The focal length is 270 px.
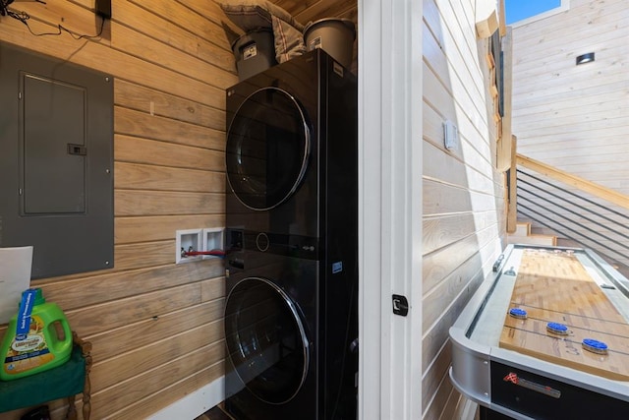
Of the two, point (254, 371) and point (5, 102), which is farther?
point (254, 371)

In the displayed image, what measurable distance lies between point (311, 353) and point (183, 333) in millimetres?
726

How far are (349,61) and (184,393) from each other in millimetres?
1885

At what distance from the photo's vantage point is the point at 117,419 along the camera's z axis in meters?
1.16

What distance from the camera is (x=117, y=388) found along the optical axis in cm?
115

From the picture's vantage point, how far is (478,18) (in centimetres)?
159

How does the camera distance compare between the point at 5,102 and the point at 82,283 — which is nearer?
the point at 5,102

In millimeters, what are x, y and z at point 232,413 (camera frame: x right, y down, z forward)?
(-433, 1072, 1436)

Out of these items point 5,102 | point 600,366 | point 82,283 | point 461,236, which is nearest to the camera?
point 600,366

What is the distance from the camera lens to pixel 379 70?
30.0 inches

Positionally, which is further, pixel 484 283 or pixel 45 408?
pixel 484 283

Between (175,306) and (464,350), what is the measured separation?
126cm

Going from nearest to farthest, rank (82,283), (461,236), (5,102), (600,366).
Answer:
1. (600,366)
2. (5,102)
3. (82,283)
4. (461,236)

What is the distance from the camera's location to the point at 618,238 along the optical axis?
359 cm

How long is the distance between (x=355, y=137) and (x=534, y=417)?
1102 millimetres

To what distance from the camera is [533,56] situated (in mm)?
4082

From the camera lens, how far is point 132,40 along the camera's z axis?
1.17 meters

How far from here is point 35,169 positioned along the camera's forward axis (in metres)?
0.93

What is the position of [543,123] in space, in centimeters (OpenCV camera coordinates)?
(340, -128, 404)

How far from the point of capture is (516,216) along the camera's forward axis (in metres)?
3.95

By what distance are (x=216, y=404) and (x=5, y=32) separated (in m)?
1.83

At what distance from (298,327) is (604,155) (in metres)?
4.80

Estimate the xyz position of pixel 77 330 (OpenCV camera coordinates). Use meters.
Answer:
(-0.90, 0.46, 1.04)
